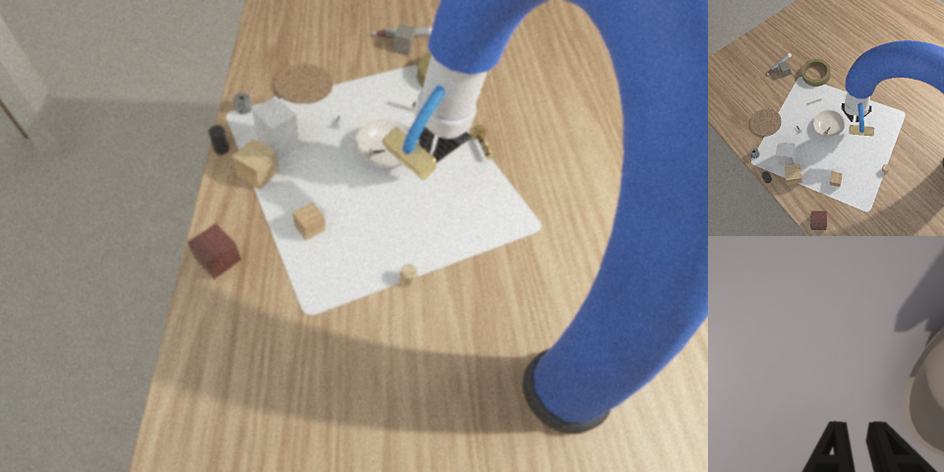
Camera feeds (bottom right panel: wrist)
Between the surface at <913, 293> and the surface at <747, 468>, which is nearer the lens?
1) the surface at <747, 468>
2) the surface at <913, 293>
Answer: 2
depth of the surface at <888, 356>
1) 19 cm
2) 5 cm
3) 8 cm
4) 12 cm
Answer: 4
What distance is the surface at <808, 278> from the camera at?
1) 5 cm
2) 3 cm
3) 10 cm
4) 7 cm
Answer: 3
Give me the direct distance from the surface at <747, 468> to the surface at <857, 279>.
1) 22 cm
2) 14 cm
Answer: 2
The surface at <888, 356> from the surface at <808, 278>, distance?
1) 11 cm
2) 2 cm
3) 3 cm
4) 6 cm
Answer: 4
